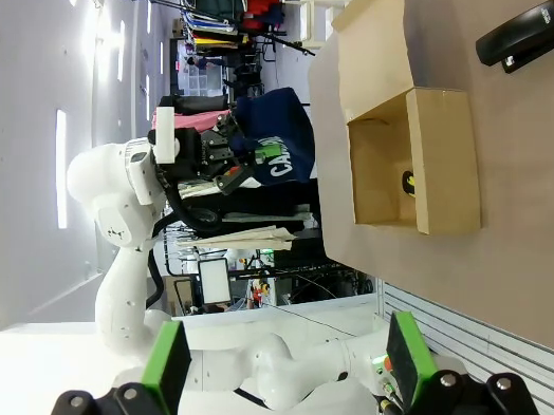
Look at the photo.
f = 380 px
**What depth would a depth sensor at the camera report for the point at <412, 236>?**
63.2 centimeters.

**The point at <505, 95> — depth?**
37.4 centimeters.

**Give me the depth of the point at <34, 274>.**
244.4 centimeters.

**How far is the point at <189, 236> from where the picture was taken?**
226.8 centimeters.

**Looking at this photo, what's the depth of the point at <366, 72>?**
55.7 centimeters.

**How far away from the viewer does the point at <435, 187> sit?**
43.6 centimeters.

